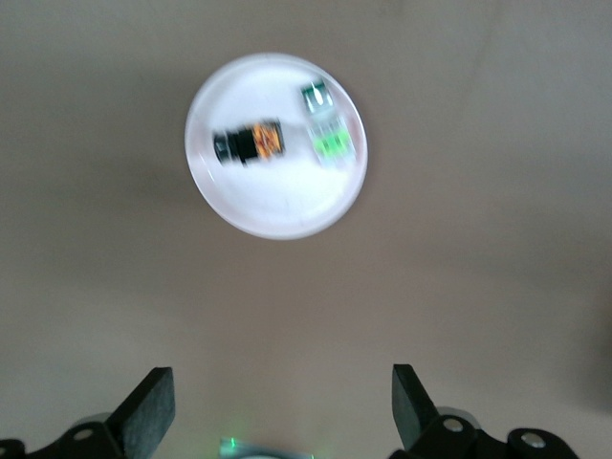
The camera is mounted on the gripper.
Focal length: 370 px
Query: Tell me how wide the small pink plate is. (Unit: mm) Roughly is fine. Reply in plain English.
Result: It measures about 186 millimetres.
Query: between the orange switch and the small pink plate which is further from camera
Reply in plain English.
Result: The farther one is the small pink plate.
